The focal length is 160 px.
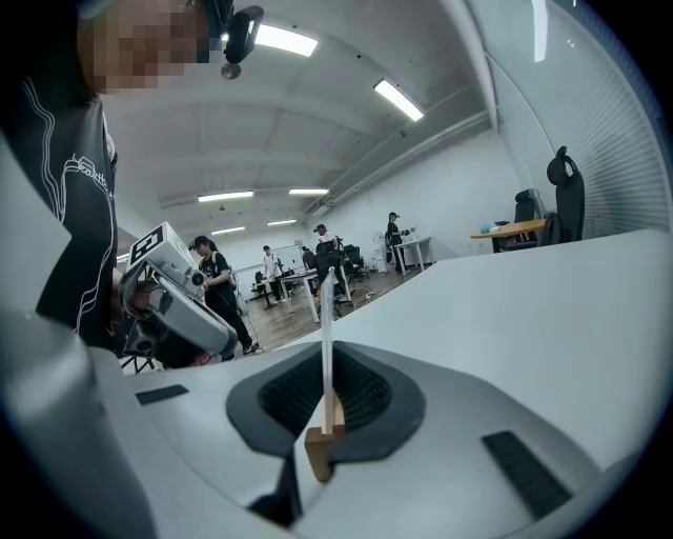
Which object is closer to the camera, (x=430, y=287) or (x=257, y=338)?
(x=430, y=287)

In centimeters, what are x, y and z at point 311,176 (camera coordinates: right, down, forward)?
(-78.9, -311.4, 499.5)

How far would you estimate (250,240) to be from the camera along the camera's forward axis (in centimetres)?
609.3

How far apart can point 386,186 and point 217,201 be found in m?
5.570

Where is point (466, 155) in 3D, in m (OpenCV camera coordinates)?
(3.037, -2.587, 2.587)

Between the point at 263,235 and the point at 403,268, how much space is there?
545.1 centimetres

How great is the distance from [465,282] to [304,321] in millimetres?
2683

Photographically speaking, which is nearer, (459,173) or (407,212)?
(459,173)

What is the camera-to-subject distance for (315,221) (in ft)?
22.380

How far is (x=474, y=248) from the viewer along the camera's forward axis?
3086 millimetres

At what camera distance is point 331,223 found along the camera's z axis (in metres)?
7.210

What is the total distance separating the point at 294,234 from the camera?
6570 mm

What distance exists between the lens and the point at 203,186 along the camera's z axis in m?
3.491

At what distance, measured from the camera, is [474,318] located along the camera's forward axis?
8.69 inches

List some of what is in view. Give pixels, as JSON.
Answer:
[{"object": "card", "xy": [326, 315]}, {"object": "holder", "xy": [322, 455]}]

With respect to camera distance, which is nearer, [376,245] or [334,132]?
[334,132]

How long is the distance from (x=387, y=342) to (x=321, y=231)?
10.394ft

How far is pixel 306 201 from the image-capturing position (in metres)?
6.427
